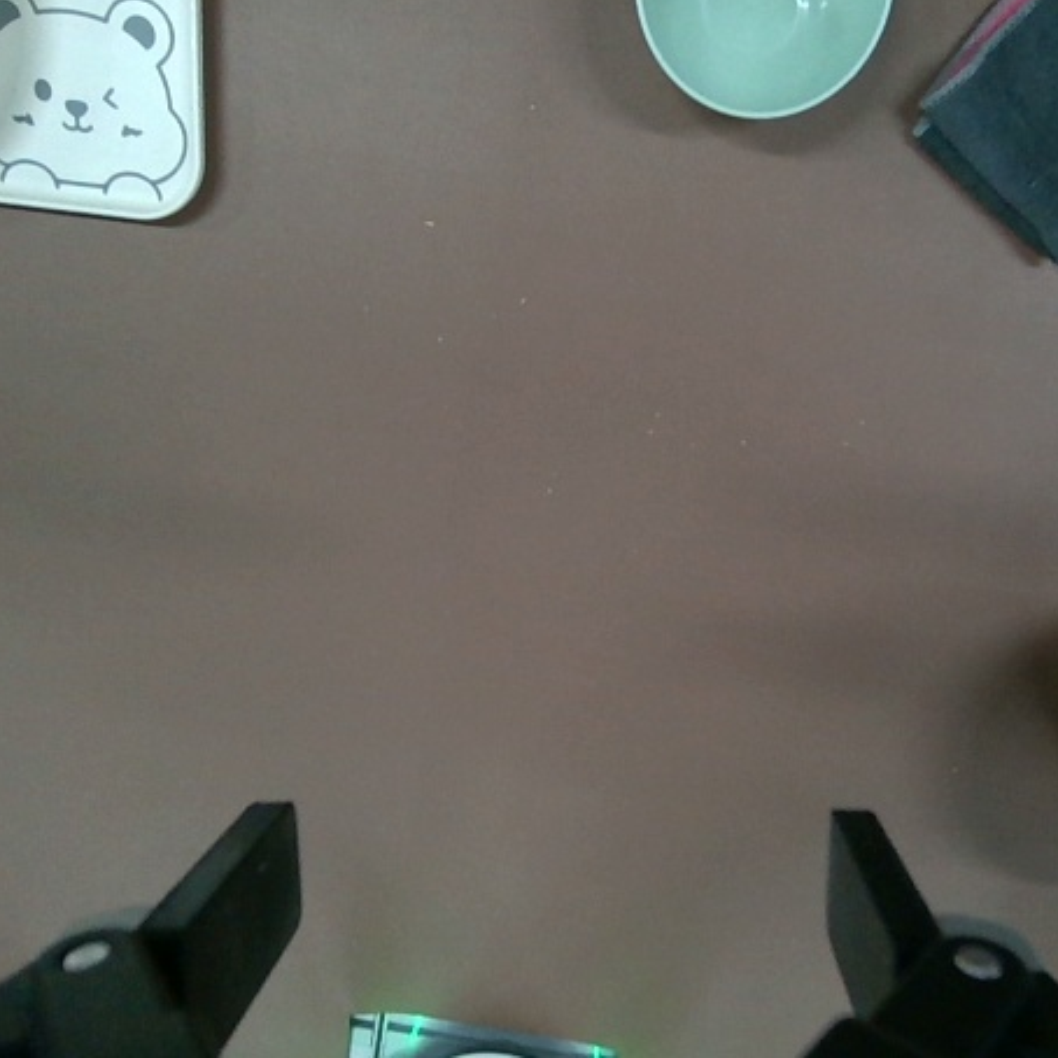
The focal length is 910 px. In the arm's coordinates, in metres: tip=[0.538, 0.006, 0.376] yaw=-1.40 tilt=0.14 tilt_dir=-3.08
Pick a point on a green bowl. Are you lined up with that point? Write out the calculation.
Green bowl: pixel (760, 26)
Going straight down, the gripper lands at: (615, 440)
Gap right in the picture ~ 0.079 m
Gap up in the picture ~ 0.217 m
Picture right, in the arm's axes = (cos(yaw), sin(yaw)) = (cos(-1.40), sin(-1.40)) = (0.170, -0.985)
Picture up, in the arm's axes = (-sin(yaw), cos(yaw)) = (0.985, 0.170)
Move = gap right * picture right + gap up * picture up = 0.079 * (0.170, -0.985) + 0.217 * (0.985, 0.170) = (0.227, -0.041) m
Goal = tip + move = (0.538, 0.006) + (0.227, -0.041) = (0.765, -0.035) m
Length of the move = sqrt(0.227**2 + (-0.041)**2) = 0.231 m
Lined up (within 0.02 m)? 0.231 >= 0.02, so no
